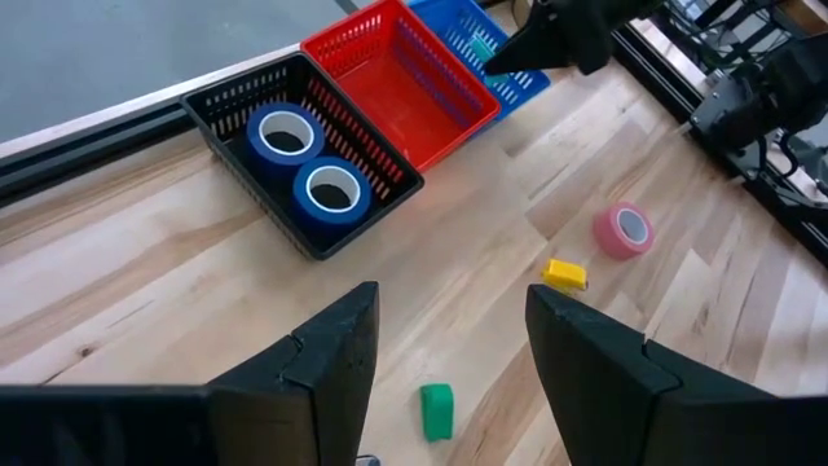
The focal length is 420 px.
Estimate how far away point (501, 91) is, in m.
0.490
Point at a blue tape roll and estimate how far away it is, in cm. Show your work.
Position in the image: (277, 117)
Edge pixels: (261, 107), (304, 163)
Apparent span = √((304 − 261)² + (163 − 107)²) = 71 px
True span ≈ 5.9 cm
Depth = focal length × true span / apparent span = 420 × 5.9 / 71 = 34.9 cm
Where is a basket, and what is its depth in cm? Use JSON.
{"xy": [289, 79], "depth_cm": 35.5}
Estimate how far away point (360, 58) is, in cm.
42.3
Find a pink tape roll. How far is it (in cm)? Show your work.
Position in the image: (622, 227)
Edge pixels: (609, 207), (636, 254)
Apparent span = √((636 − 609)² + (254 − 207)²) = 54 px
True span ≈ 5.8 cm
Depth = focal length × true span / apparent span = 420 × 5.8 / 54 = 45.1 cm
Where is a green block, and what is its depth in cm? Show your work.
Position in the image: (435, 392)
Edge pixels: (435, 385), (440, 439)
Apparent span = √((440 − 435)² + (439 − 385)²) = 54 px
True span ≈ 3.8 cm
Depth = focal length × true span / apparent span = 420 × 3.8 / 54 = 29.6 cm
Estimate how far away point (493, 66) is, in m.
0.411
